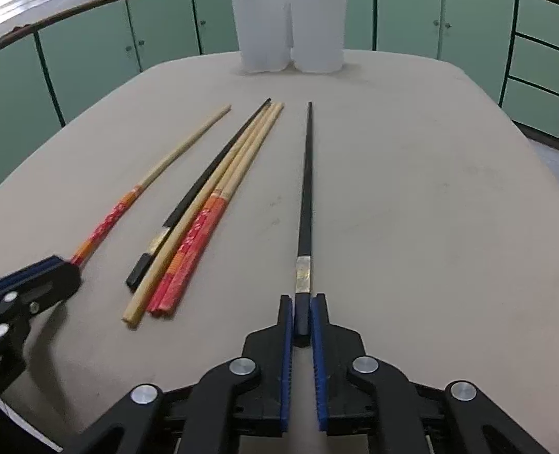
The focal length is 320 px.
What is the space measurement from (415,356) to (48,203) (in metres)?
0.284

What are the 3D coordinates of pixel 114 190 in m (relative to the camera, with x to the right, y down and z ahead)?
(-0.127, -0.027, 0.220)

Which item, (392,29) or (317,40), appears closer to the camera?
(317,40)

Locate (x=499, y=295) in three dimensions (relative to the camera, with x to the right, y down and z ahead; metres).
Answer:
(0.105, 0.034, 0.124)

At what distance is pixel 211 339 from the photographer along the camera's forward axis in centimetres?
12.7

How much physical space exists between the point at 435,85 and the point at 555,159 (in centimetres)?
136.6

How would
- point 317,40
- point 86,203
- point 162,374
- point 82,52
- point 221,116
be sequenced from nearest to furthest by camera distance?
1. point 162,374
2. point 86,203
3. point 221,116
4. point 317,40
5. point 82,52

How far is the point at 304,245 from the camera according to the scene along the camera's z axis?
0.156 m

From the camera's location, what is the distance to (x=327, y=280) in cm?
14.4

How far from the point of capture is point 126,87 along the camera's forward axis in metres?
0.457

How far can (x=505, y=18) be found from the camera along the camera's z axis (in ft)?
3.113

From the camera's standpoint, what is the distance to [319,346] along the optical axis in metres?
0.092

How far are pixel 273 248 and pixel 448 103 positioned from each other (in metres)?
0.274

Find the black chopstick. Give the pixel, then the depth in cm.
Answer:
[306,191], 18.9 cm

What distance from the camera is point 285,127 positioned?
0.867 feet

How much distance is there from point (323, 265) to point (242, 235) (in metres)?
0.048

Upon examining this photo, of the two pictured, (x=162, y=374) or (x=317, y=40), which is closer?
(x=162, y=374)

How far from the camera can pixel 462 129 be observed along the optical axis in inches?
9.75
